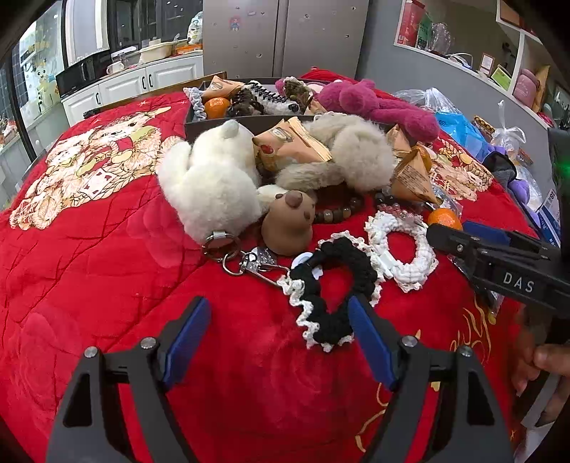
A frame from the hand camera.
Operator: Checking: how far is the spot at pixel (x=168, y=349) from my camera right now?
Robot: 6.7 centimeters
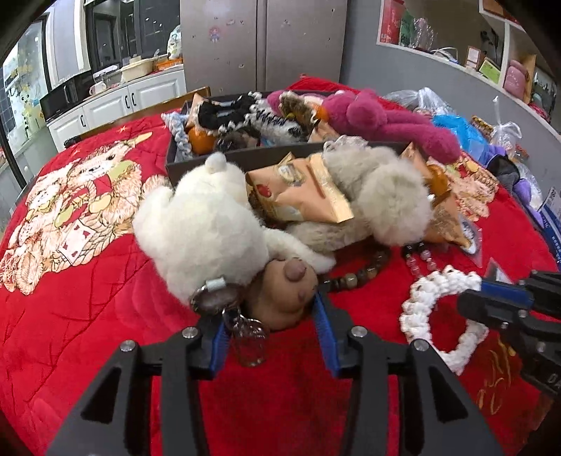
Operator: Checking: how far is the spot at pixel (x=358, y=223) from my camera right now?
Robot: 11.6 centimeters
